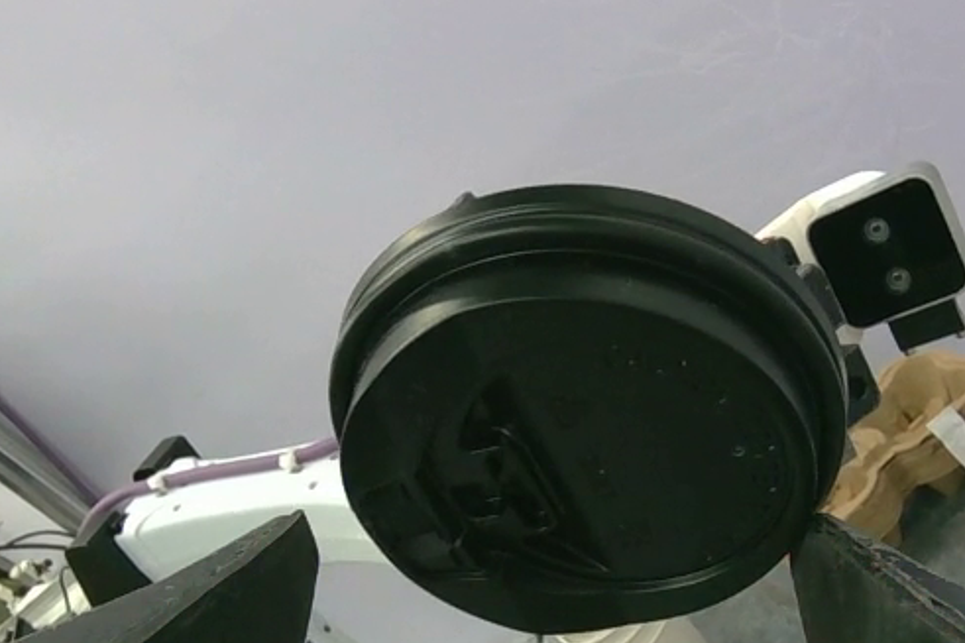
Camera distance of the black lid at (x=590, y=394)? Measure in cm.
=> Approximately 12.0 centimetres.
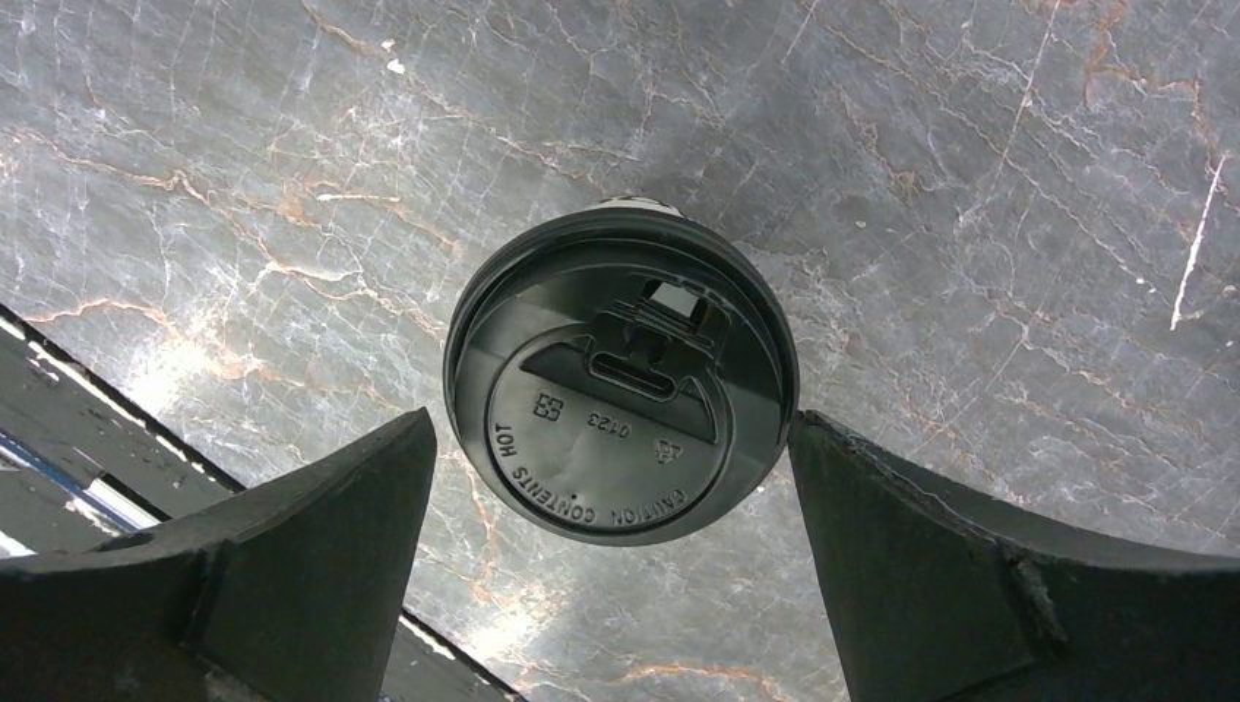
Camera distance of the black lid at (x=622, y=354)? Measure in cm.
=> Approximately 14.6 centimetres.
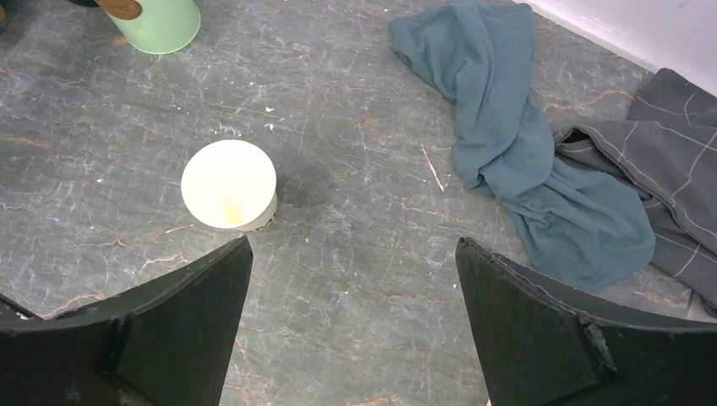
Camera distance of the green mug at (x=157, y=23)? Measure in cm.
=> Approximately 44.8 centimetres.
